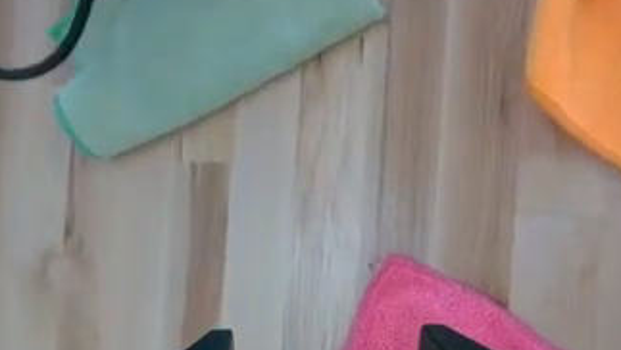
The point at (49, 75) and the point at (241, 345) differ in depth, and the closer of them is the point at (241, 345).
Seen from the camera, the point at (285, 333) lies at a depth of 38.2 cm.
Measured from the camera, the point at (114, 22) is 45.1 cm away.
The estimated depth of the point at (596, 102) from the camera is 34.1 cm.
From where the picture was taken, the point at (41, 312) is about 43.9 cm away.
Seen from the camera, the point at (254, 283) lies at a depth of 39.3 cm.
